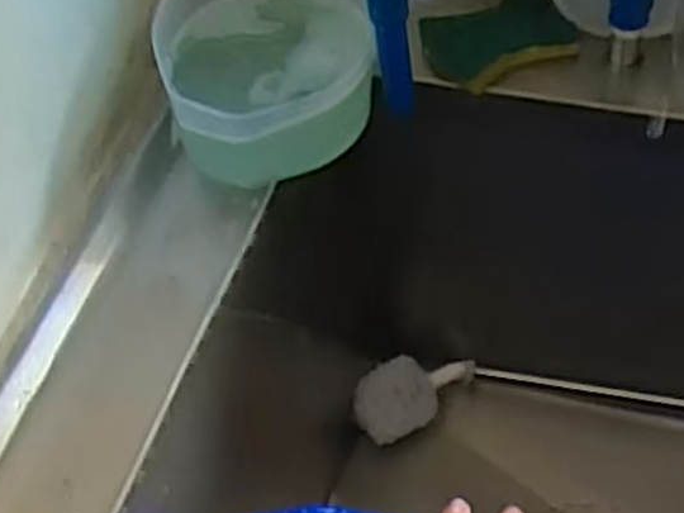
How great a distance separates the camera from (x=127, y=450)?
516mm

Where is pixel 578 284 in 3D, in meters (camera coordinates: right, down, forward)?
(0.232, 0.027, 0.933)

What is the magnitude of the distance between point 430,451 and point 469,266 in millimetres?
184

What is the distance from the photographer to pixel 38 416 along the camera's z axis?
0.55 metres

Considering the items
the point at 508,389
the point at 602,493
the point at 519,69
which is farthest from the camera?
the point at 508,389

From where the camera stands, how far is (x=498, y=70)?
2.171 feet

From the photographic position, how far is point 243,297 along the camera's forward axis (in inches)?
34.06

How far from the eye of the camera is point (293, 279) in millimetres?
890

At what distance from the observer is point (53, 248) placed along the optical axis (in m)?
0.60

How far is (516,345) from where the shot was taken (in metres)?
0.95

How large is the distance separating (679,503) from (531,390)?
0.601 ft

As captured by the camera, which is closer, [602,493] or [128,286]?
[128,286]

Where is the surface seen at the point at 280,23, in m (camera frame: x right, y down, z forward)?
(-0.041, -0.156, 0.660)

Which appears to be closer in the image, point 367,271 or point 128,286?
point 128,286

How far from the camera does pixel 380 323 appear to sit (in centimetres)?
93.3

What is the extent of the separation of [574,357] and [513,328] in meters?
0.07

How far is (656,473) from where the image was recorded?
0.87m

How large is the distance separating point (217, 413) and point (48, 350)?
0.11 m

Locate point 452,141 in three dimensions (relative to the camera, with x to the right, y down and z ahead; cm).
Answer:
(10.3, -10.6, 89.4)

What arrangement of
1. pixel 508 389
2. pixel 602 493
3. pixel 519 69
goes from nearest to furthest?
1. pixel 519 69
2. pixel 602 493
3. pixel 508 389

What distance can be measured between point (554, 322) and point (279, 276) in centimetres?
27.7

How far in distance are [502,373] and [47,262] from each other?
0.51 m
